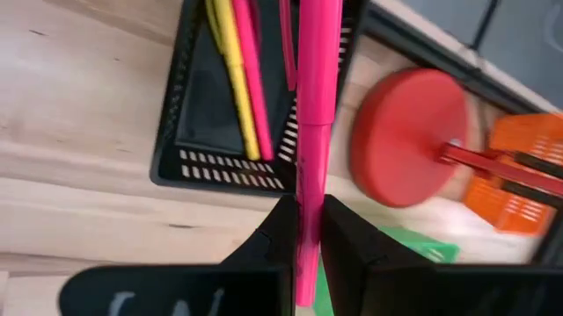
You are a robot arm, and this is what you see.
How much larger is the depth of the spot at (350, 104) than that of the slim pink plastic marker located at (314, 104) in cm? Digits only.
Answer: 18.6
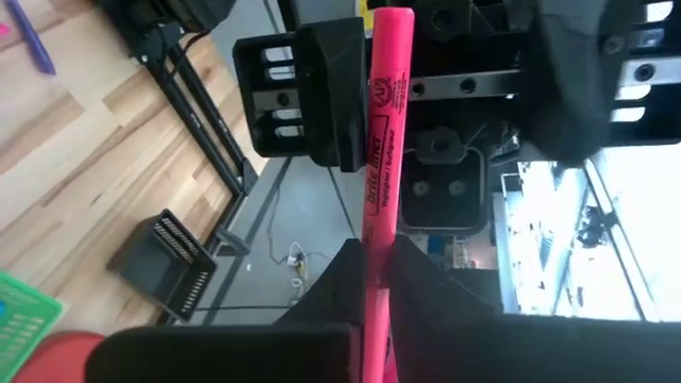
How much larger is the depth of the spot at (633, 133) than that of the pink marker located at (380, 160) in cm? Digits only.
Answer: 5.5
